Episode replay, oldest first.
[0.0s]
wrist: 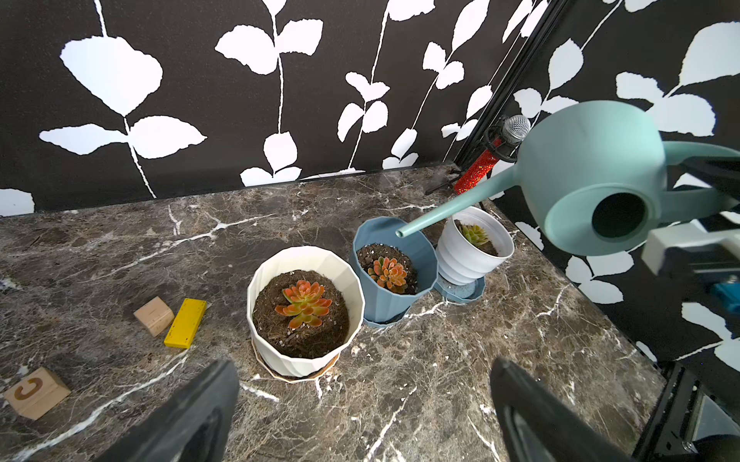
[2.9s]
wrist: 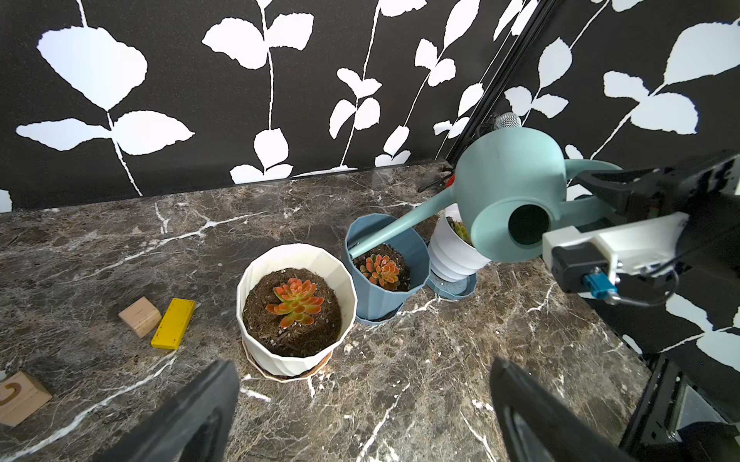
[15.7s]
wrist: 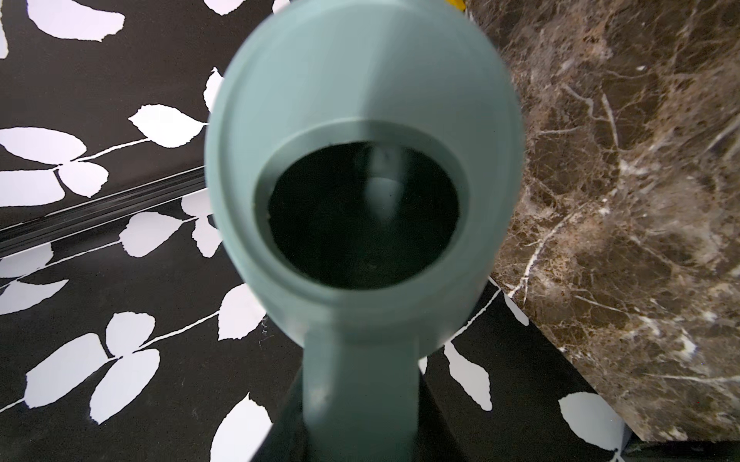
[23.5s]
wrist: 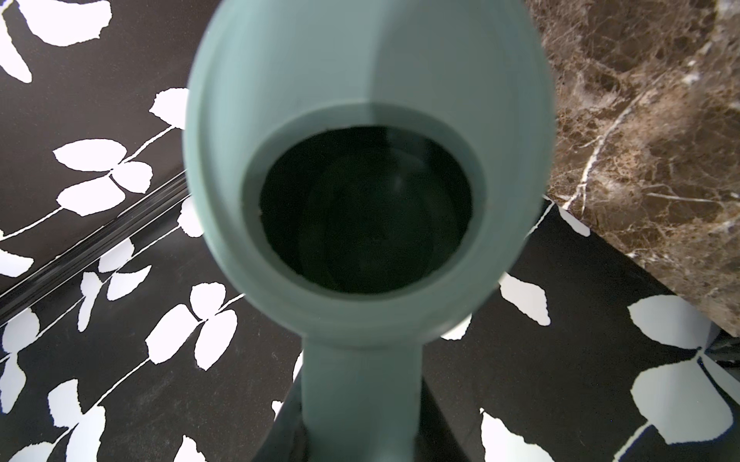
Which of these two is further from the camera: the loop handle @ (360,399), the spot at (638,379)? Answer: The spot at (638,379)
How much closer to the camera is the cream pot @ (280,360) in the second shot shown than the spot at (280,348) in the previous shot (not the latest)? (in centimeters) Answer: 12.5 centimetres
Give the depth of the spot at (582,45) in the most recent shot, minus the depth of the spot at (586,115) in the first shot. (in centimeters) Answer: -5.0 centimetres
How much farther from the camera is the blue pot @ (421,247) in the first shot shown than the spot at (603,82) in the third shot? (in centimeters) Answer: 21.9 centimetres
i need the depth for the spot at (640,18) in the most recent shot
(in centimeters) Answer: 19.6 centimetres
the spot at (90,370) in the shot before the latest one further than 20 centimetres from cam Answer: Yep
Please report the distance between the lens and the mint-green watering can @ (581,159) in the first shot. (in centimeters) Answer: 25.9 centimetres
